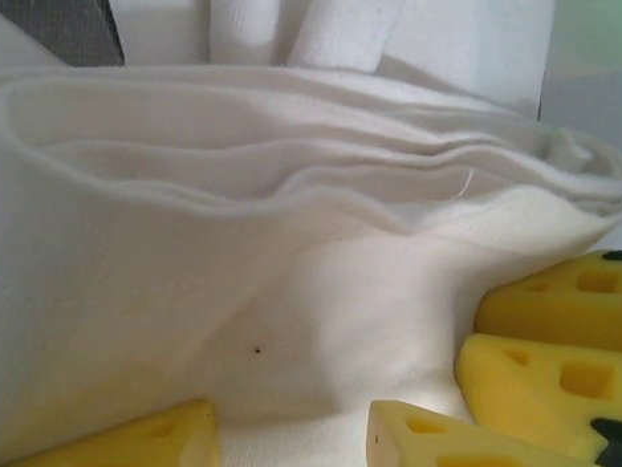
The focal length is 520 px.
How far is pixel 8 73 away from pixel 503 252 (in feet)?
0.379

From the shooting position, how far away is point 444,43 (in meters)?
0.129

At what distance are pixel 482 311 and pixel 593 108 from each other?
0.116 meters

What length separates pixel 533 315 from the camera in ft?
0.452

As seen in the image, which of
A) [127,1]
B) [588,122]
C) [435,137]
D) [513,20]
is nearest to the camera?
[127,1]

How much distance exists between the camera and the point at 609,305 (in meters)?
0.129

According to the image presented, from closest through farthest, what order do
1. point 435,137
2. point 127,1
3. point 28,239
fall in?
point 28,239 → point 127,1 → point 435,137

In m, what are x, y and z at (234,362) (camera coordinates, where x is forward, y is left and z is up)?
(0.089, 0.013, -0.022)

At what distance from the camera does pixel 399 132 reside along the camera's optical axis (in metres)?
0.108

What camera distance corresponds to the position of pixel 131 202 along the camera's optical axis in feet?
0.213

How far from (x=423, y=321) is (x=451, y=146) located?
0.135ft

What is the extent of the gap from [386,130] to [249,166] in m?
0.034

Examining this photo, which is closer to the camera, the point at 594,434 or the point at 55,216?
the point at 55,216

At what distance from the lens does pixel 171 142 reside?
0.078 m

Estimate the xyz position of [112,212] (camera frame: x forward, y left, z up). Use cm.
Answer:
(6.4, 2.5, 0.3)

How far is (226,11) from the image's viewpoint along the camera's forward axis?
0.087m

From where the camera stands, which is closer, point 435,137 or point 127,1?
point 127,1

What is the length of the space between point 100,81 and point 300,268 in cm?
4.6

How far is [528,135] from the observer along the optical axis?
0.494 ft

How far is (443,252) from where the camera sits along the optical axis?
0.121m

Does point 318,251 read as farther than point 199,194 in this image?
Yes

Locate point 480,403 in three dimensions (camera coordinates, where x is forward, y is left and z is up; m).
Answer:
(0.126, -0.040, -0.041)

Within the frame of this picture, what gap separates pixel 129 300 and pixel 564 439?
8.5 cm
